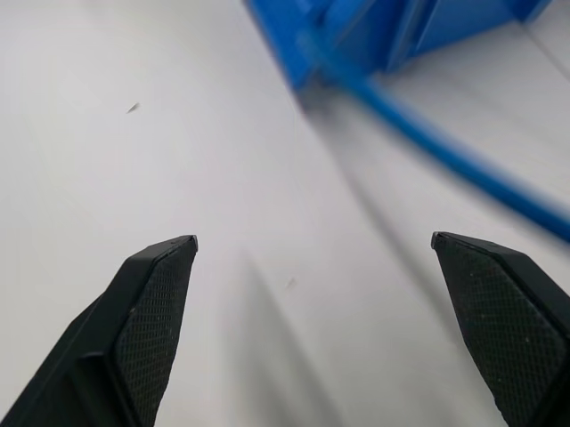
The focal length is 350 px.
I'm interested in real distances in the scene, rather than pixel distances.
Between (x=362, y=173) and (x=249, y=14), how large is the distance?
12.5cm

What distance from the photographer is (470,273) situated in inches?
3.25

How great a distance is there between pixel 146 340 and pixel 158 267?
1.5 centimetres

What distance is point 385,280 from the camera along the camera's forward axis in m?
0.150

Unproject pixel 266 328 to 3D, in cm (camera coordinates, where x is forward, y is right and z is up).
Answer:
(14.4, -0.6, -4.6)

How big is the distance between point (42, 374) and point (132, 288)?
1.9 centimetres

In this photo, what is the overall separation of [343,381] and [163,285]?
93 mm

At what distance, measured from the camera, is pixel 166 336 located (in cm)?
7.8

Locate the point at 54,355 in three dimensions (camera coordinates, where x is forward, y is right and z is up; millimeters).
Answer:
(58, -38, -23)

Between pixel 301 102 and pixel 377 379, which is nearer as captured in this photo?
pixel 377 379

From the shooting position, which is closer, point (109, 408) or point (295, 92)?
point (109, 408)

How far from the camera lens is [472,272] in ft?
0.267

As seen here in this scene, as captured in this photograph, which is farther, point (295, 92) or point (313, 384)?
point (295, 92)

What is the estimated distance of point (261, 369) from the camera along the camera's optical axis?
139mm

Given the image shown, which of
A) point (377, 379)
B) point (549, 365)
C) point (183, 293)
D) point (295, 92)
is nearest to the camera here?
point (549, 365)

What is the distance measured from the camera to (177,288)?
0.287ft

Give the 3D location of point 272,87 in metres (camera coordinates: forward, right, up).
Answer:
(0.194, -0.005, 0.072)

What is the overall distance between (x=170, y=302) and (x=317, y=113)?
0.136 metres

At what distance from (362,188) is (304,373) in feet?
0.284

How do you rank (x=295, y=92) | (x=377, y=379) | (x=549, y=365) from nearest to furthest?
(x=549, y=365), (x=377, y=379), (x=295, y=92)

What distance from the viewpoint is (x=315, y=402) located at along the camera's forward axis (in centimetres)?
13.5

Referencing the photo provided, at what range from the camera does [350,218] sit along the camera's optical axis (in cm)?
16.3

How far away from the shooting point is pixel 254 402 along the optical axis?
0.135m
